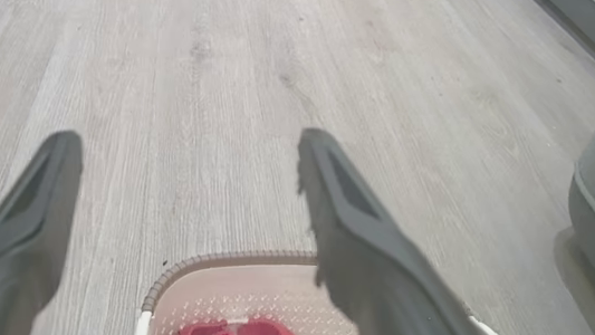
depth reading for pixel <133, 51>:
0.96 m
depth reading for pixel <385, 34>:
1.25 m
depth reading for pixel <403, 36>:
1.26 m
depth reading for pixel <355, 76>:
1.08 m
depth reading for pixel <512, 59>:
1.29 m
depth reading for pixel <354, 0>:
1.34 m
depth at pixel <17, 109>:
0.79 m
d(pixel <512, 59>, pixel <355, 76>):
0.43 m
